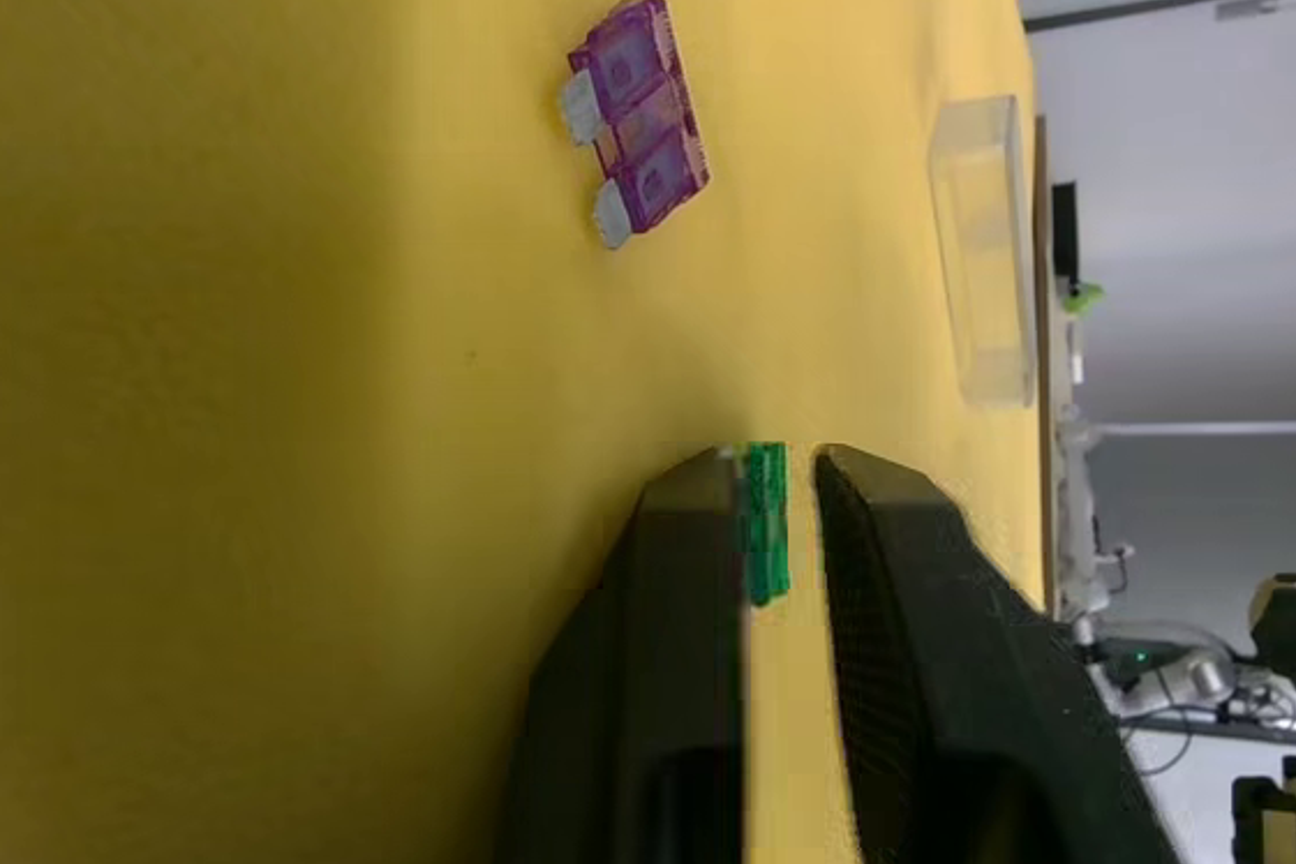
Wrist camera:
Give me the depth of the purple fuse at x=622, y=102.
8.9cm.

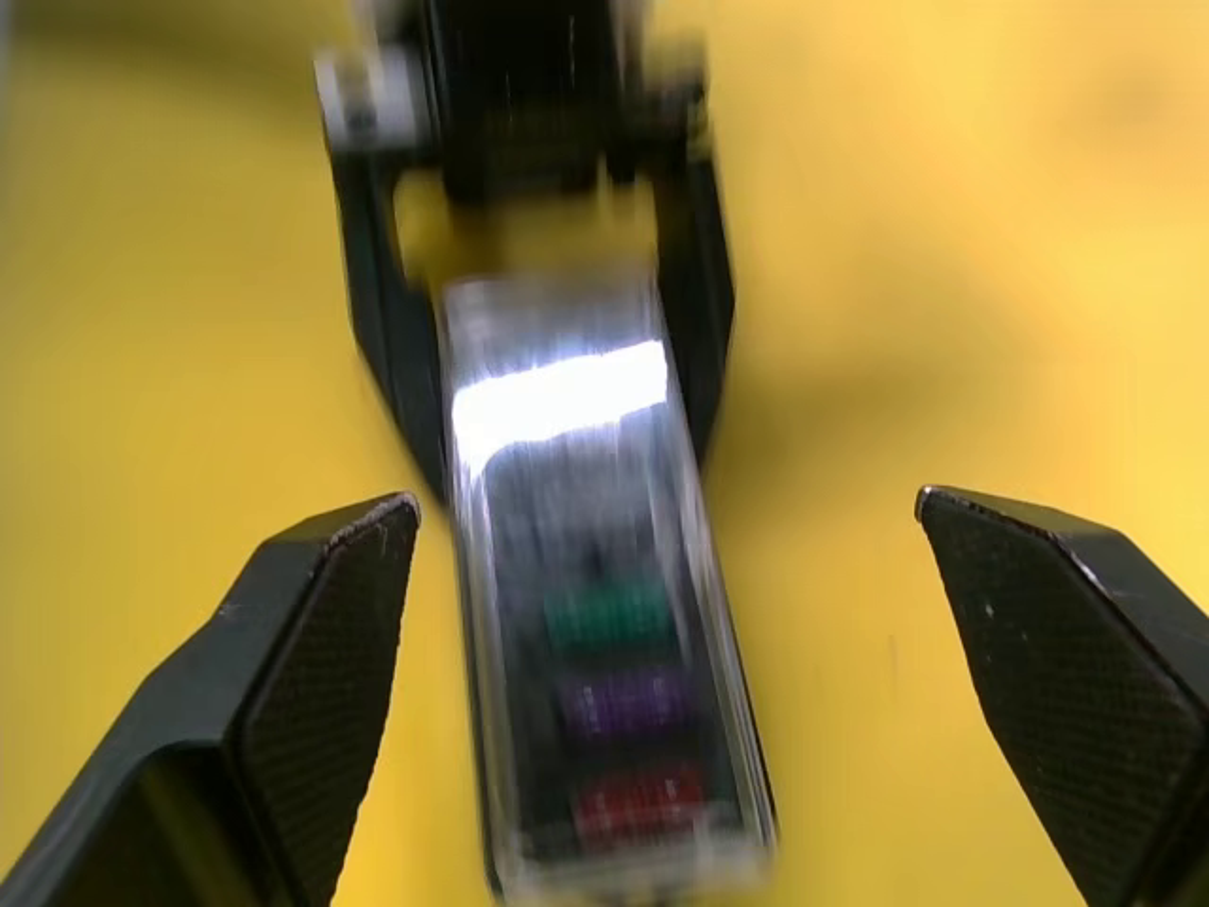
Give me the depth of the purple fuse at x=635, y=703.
11.1cm.

